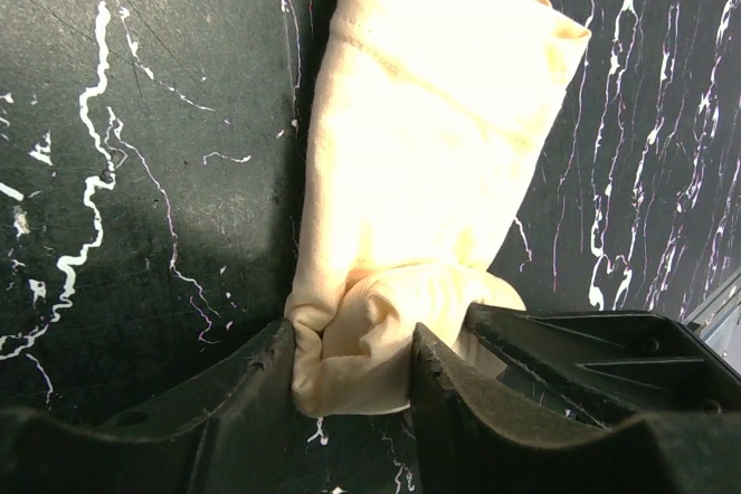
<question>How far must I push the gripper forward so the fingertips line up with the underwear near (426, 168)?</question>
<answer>approx. 43mm</answer>
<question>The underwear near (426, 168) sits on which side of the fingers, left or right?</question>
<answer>right</answer>
